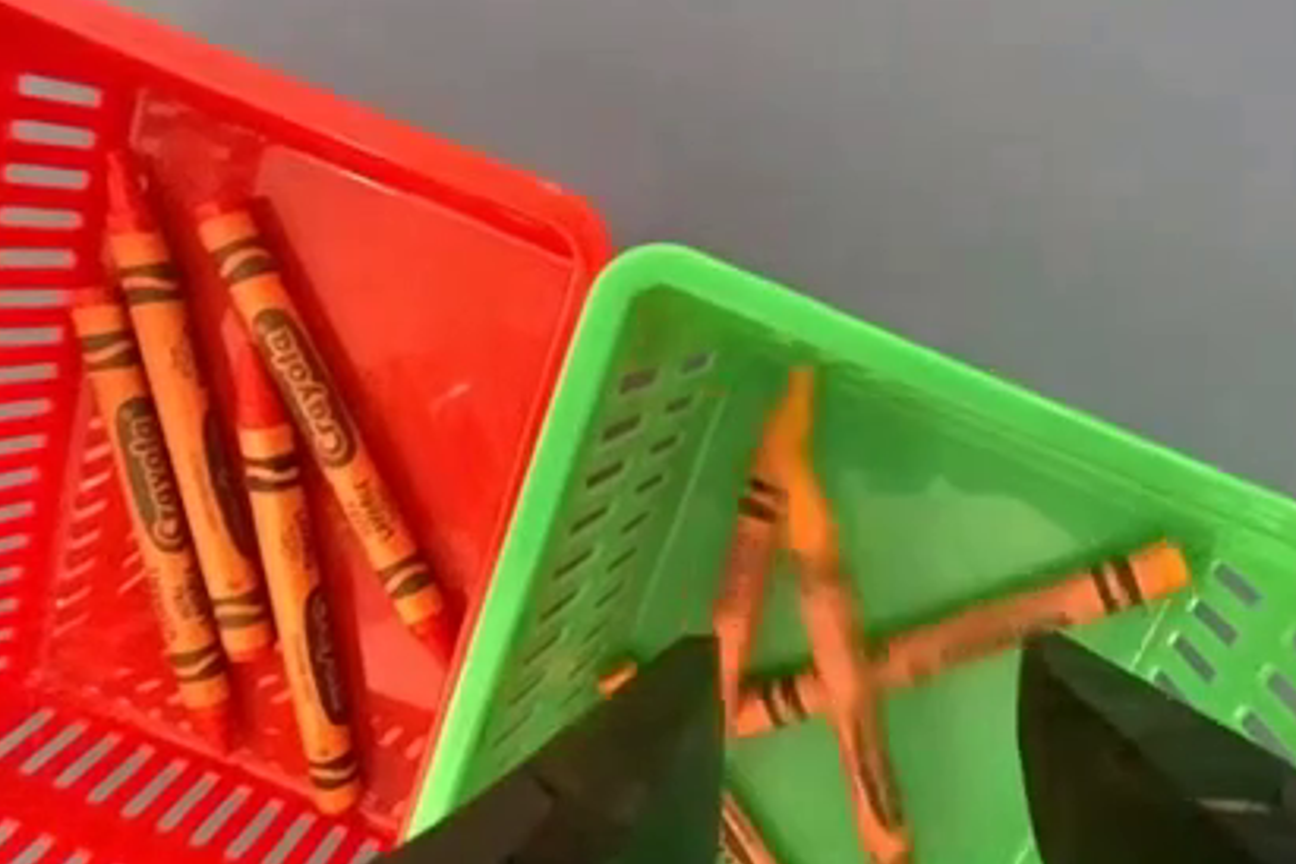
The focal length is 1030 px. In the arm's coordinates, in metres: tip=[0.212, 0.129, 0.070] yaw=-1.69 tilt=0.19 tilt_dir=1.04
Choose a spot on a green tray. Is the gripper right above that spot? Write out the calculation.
Green tray: at (1013, 575)
Going straight down, the gripper lands at: (918, 499)
Offset right in the image ~ 0.017 m
Offset up in the image ~ -0.013 m
Image right, in the arm's axes = (cos(yaw), sin(yaw)) = (cos(-1.69), sin(-1.69)) = (-0.119, -0.993)
Image up, in the arm's axes = (-sin(yaw), cos(yaw)) = (0.993, -0.119)
Move = offset right * image right + offset up * image up = 0.017 * (-0.119, -0.993) + (-0.013) * (0.993, -0.119) = (-0.015, -0.015) m
Goal = tip + move = (0.212, 0.129) + (-0.015, -0.015) = (0.197, 0.114) m
Length of the move = sqrt((-0.015)**2 + (-0.015)**2) = 0.021 m
Lined up (within 0.02 m)? 0.021 >= 0.02, so no
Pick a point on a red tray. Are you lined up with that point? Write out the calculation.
Red tray: at (64, 480)
Going straight down, the gripper lands at: (918, 499)
Offset right in the image ~ -0.161 m
Offset up in the image ~ -0.003 m
Image right, in the arm's axes = (cos(yaw), sin(yaw)) = (cos(-1.69), sin(-1.69)) = (-0.119, -0.993)
Image up, in the arm's axes = (-sin(yaw), cos(yaw)) = (0.993, -0.119)
Move = offset right * image right + offset up * image up = -0.161 * (-0.119, -0.993) + (-0.003) * (0.993, -0.119) = (0.016, 0.160) m
Goal = tip + move = (0.212, 0.129) + (0.016, 0.160) = (0.228, 0.289) m
Length of the move = sqrt(0.016**2 + 0.160**2) = 0.161 m
Lined up (within 0.02 m)? 0.161 >= 0.02, so no
